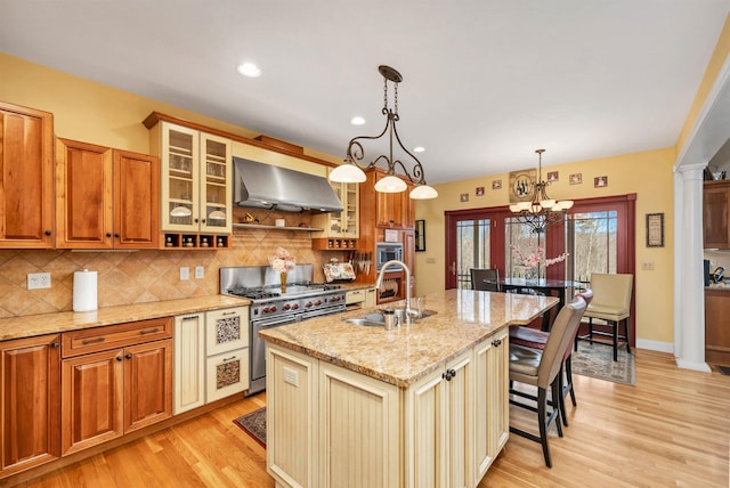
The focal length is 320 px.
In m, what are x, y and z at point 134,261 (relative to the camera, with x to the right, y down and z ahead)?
(-2.02, 0.15, 2.82)

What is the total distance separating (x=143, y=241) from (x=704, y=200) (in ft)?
20.8

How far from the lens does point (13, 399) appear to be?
1.86 metres

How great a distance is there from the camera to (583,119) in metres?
3.26

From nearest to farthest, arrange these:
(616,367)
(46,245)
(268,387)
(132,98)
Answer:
(268,387) < (46,245) < (132,98) < (616,367)

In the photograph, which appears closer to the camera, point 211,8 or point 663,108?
point 211,8

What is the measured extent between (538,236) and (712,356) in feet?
7.74

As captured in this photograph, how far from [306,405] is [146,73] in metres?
2.68

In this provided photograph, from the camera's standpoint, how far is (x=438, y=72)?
2.43m

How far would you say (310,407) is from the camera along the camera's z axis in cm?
155

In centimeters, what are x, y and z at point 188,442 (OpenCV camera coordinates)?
(-128, 144, 234)

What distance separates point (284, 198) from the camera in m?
3.35

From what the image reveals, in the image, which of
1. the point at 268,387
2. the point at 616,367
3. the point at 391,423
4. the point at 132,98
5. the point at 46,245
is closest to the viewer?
the point at 391,423

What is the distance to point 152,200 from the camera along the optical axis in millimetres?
2664

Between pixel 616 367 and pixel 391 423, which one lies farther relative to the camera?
pixel 616 367

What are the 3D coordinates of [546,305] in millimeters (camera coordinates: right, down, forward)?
(1471, 493, 2605)

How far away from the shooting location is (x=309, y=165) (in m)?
3.91

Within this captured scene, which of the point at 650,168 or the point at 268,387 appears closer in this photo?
the point at 268,387

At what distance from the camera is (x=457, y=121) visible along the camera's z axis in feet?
11.0

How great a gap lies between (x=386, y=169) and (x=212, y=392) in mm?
3911

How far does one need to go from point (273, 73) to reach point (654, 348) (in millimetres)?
5556

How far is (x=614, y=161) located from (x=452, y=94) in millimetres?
3284

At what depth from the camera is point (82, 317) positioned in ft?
7.40
